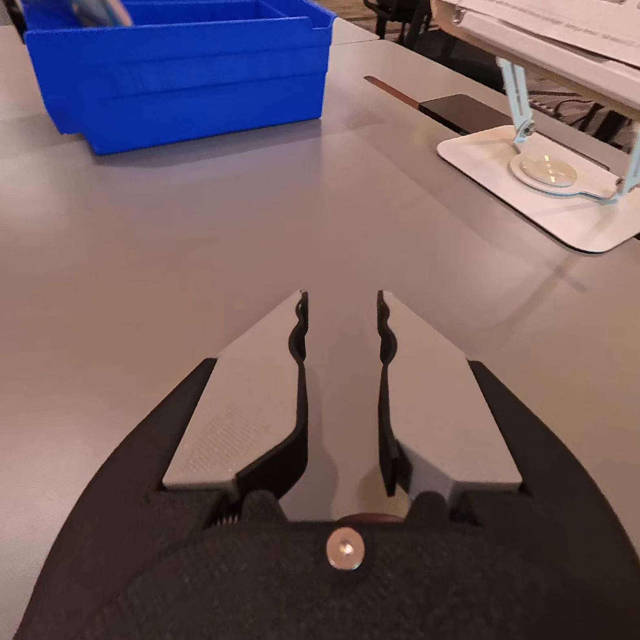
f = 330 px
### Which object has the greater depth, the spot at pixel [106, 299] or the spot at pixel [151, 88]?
the spot at pixel [151, 88]

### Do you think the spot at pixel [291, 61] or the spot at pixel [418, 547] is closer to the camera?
the spot at pixel [418, 547]

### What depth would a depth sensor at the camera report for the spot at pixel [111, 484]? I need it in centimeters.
6.5 cm

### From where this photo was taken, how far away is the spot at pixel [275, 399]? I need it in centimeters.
8.1 cm

